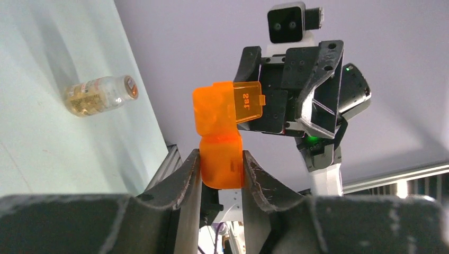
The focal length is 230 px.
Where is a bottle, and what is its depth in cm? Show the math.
Location: (96, 96)
Opposite edges: (66, 104), (136, 85)
Span in pixels = √((136 - 66)² + (104 - 85)²) = 73 px
True span ≈ 10.4 cm
Depth = focal length × true span / span in pixels = 230 × 10.4 / 73 = 32.8 cm
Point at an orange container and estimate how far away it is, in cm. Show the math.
Location: (228, 102)
Opposite edges: (228, 81), (228, 188)
Span in pixels = 188 - 81 = 107 px
True span ≈ 5.7 cm
Depth = focal length × true span / span in pixels = 230 × 5.7 / 107 = 12.3 cm
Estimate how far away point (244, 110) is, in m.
0.13
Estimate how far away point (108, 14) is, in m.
0.53
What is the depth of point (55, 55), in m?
0.34
